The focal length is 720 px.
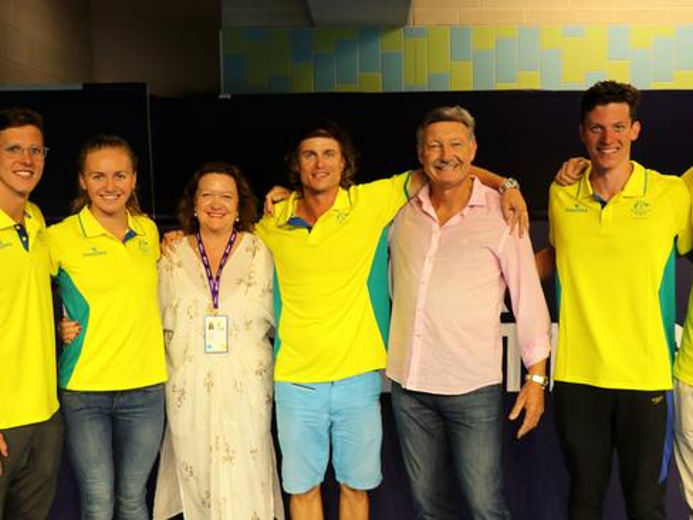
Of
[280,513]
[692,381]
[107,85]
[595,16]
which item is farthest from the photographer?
[595,16]

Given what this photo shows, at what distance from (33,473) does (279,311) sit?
34.1 inches

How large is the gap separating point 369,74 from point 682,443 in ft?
14.2

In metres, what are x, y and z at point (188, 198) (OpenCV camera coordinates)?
(-0.53, -0.21, 2.41)

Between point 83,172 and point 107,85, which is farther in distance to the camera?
point 107,85

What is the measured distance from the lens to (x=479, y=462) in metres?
2.19

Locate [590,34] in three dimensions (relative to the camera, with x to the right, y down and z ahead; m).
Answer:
(1.94, -1.79, 5.68)

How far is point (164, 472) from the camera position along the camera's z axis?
2.51 meters

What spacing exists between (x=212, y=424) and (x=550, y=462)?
1287 millimetres

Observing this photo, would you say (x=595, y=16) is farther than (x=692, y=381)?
Yes

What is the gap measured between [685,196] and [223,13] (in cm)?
473

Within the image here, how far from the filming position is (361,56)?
230 inches

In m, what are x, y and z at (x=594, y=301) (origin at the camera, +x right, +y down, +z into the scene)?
(0.74, 0.12, 2.12)

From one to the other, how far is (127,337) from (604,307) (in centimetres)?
144

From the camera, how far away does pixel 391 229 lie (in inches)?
93.3

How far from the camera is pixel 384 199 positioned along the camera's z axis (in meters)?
2.37

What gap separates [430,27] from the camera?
5.77 meters

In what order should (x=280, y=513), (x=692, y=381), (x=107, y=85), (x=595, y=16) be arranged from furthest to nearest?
(x=595, y=16), (x=107, y=85), (x=280, y=513), (x=692, y=381)

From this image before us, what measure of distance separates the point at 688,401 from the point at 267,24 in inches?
187

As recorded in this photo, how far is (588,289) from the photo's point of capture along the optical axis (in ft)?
6.95

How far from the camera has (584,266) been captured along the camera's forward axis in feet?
6.97

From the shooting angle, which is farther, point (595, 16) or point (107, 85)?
point (595, 16)

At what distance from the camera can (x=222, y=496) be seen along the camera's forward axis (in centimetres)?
235
